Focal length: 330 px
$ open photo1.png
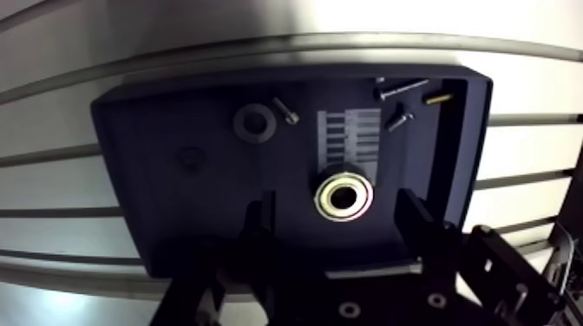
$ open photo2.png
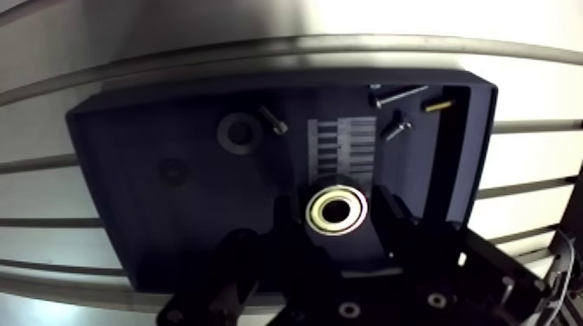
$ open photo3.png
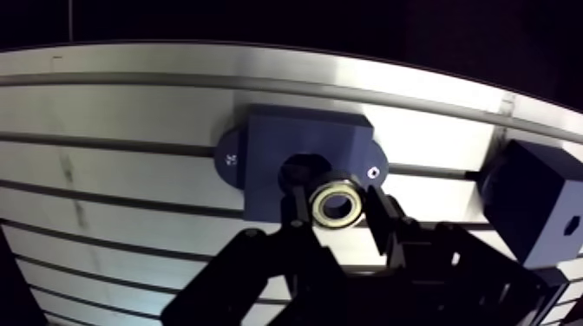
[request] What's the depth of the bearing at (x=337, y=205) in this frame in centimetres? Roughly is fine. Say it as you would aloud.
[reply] Nineteen centimetres
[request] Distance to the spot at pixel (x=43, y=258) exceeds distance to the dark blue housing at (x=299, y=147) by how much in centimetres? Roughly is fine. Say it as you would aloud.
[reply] Eight centimetres
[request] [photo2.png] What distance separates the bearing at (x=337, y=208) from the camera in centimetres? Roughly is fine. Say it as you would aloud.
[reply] Eighteen centimetres
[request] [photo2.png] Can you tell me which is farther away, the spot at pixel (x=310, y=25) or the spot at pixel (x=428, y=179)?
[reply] The spot at pixel (x=428, y=179)
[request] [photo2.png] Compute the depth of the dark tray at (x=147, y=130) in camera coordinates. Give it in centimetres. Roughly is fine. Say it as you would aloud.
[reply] Seventeen centimetres
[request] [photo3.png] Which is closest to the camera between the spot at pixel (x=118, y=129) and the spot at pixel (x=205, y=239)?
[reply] The spot at pixel (x=118, y=129)
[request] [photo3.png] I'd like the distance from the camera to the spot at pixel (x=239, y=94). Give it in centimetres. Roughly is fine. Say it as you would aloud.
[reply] Twenty-one centimetres
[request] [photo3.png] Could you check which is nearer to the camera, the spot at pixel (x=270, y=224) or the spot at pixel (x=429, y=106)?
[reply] The spot at pixel (x=429, y=106)
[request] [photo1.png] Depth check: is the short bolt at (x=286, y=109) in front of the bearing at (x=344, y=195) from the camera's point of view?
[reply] Yes
